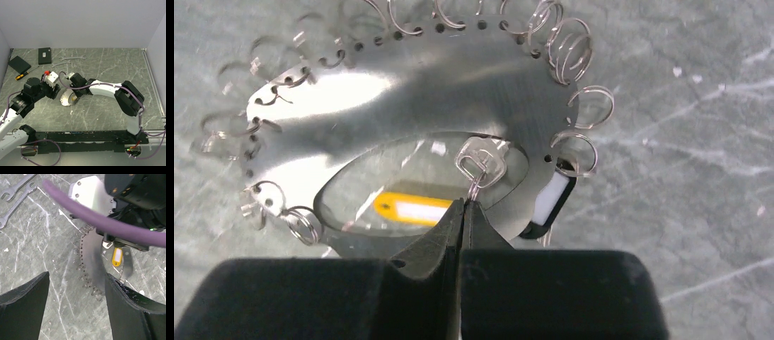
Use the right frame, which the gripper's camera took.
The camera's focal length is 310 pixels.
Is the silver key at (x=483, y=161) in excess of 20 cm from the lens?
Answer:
no
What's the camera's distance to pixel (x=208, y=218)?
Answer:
Roughly 16.8 cm.
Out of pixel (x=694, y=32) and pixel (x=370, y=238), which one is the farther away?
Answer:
Pixel (x=370, y=238), I'd say.
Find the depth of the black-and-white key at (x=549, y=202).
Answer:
Estimated at 16.3 cm.
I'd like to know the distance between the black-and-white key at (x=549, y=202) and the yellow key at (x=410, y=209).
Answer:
I'd say 7.4 cm.
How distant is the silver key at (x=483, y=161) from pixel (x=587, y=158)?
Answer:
It comes to 5.4 cm.
